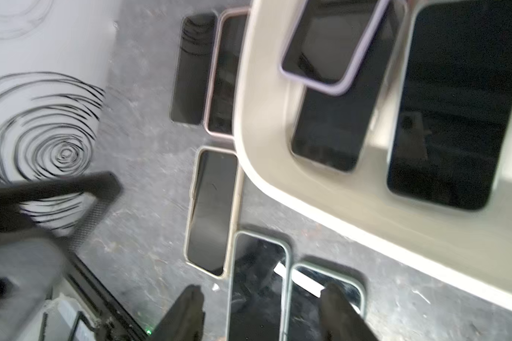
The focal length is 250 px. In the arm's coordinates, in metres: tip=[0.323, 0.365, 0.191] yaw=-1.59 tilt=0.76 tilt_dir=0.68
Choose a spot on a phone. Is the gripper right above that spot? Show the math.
Phone: pixel (472, 29)
Spot straight below the gripper: (355, 227)
Offset right in the picture ≈ 0.093 m
Offset up in the picture ≈ 0.154 m
Picture right, in the arm's axes = (cos(yaw), sin(yaw)) = (cos(-1.59), sin(-1.59)) = (-0.019, -1.000)
Picture up, in the arm's axes = (-sin(yaw), cos(yaw)) = (1.000, -0.019)
Move = offset right * picture right + offset up * picture up = 0.093 * (-0.019, -1.000) + 0.154 * (1.000, -0.019) = (0.152, -0.096) m
Target = tip + move = (0.323, 0.365) + (0.152, -0.096) = (0.475, 0.269) m
Length of the move = sqrt(0.152^2 + (-0.096)^2) = 0.180 m
Lined up (within 0.02 m)? 0.180 >= 0.02, so no
